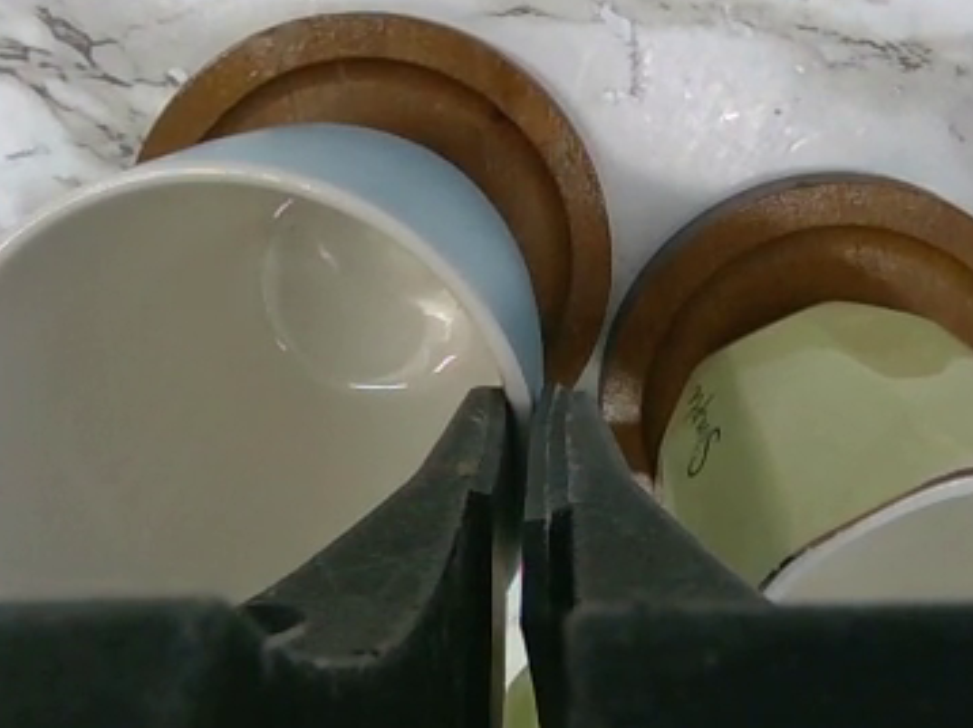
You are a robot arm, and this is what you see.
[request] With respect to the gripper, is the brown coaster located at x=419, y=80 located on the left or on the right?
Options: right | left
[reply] left
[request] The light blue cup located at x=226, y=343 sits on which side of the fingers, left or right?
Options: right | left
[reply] left
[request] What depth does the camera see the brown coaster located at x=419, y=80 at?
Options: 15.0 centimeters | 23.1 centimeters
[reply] 23.1 centimeters
